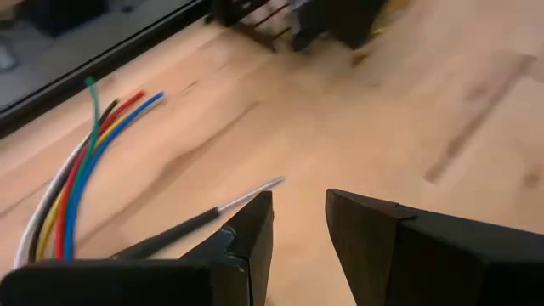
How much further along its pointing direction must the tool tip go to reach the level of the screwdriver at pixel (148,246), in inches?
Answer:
3.3
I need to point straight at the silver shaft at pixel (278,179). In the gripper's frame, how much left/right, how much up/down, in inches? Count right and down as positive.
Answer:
(-0.3, 1.8)
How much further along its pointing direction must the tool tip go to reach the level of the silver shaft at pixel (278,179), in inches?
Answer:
4.8
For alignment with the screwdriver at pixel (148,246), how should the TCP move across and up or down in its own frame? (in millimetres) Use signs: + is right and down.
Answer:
(-110, 87)
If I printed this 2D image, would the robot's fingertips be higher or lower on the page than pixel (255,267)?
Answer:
higher
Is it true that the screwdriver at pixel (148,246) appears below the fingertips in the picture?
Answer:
yes
